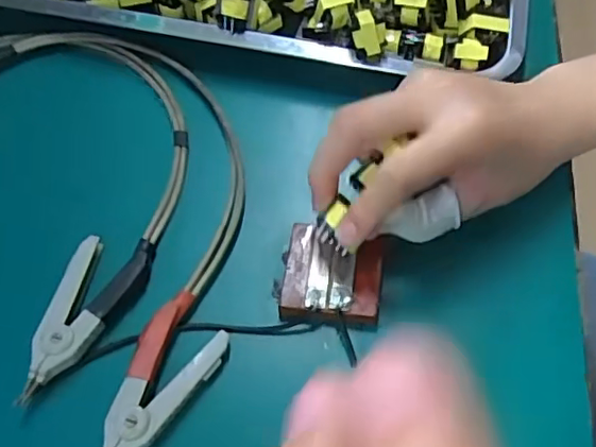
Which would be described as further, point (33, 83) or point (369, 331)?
point (33, 83)

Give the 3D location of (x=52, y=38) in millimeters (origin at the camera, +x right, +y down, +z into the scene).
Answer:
(-149, -112, 399)

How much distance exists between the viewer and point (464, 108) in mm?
275

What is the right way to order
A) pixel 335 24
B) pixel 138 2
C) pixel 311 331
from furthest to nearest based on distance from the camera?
pixel 138 2 > pixel 335 24 > pixel 311 331

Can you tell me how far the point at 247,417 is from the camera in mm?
287

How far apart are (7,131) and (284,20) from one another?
0.177m

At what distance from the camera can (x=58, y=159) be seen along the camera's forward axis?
15.20 inches

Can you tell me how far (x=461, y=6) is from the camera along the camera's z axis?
37.3 centimetres

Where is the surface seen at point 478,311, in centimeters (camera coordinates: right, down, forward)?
(9.2, 4.5, 31.1)

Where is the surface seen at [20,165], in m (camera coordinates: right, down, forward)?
(-0.162, -0.034, 0.382)

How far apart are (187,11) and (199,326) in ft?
0.675

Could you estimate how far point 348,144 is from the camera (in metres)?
0.288

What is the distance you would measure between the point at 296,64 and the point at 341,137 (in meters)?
0.108

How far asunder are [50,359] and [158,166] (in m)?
0.144

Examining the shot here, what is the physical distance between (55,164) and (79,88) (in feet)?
0.155

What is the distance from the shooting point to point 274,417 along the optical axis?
0.286m

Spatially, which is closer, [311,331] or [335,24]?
[311,331]

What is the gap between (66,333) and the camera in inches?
11.68

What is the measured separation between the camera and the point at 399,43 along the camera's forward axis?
0.378 m

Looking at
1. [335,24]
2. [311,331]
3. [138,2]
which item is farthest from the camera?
[138,2]

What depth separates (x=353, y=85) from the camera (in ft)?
1.227

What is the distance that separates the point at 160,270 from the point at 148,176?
0.059m
